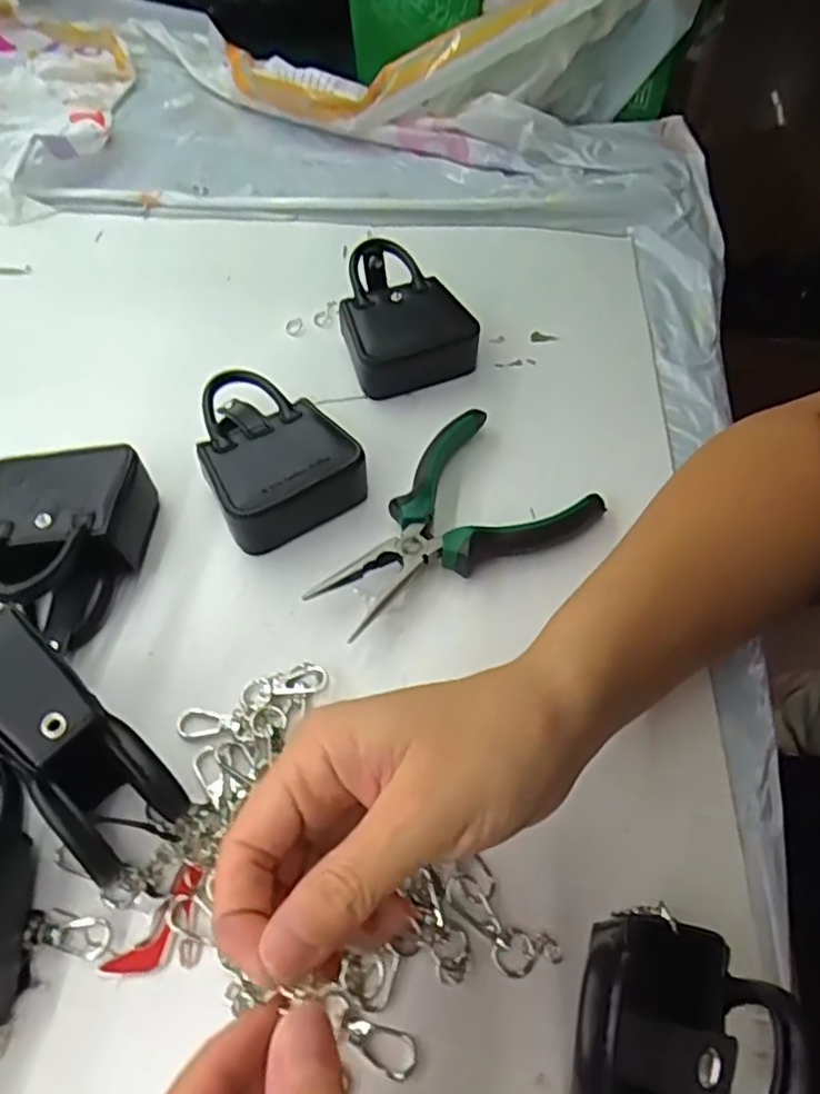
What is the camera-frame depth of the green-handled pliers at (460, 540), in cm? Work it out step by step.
Edges: (484, 412), (304, 600)
Actual size across the view ~ 13.4 cm
Size in the image = sqrt((484 - 304)**2 + (600 - 412)**2) = 260 px
Focal length ~ 700 px
Distance from the camera = focal length * actual size / size in the image = 700 * 13.4 / 260 = 36.1 cm
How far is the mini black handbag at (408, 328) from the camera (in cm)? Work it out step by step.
Edges: (382, 238), (382, 400)
Actual size across the view ~ 10.2 cm
Size in the image = 400 - 238 = 162 px
Distance from the camera = focal length * actual size / size in the image = 700 * 10.2 / 162 = 44.1 cm
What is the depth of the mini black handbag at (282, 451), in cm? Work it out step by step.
Edges: (225, 371), (305, 533)
Actual size across the view ~ 9.9 cm
Size in the image = sqrt((305 - 225)**2 + (533 - 371)**2) = 181 px
Distance from the camera = focal length * actual size / size in the image = 700 * 9.9 / 181 = 38.3 cm
